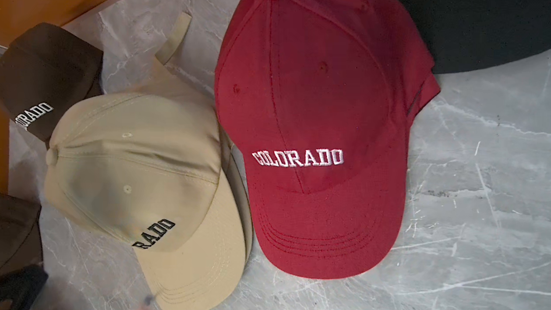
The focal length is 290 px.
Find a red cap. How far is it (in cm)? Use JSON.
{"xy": [326, 83], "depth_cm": 20.4}
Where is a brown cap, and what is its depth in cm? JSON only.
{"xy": [48, 66], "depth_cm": 43.2}
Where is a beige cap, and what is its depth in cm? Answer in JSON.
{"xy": [142, 169], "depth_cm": 29.8}
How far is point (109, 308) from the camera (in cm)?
44.8
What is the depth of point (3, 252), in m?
0.52
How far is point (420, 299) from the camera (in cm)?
26.6
